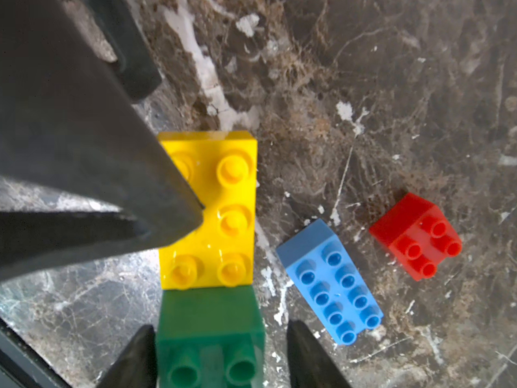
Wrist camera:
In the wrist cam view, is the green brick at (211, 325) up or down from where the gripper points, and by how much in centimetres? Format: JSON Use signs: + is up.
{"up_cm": 1.6}
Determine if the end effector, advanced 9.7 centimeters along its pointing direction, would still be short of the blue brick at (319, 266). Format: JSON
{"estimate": false}
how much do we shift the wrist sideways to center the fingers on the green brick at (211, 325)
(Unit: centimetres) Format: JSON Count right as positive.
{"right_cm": -0.4}
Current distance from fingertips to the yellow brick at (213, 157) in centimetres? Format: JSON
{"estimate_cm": 5.9}
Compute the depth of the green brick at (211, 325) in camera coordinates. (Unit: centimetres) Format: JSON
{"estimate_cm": 8.2}
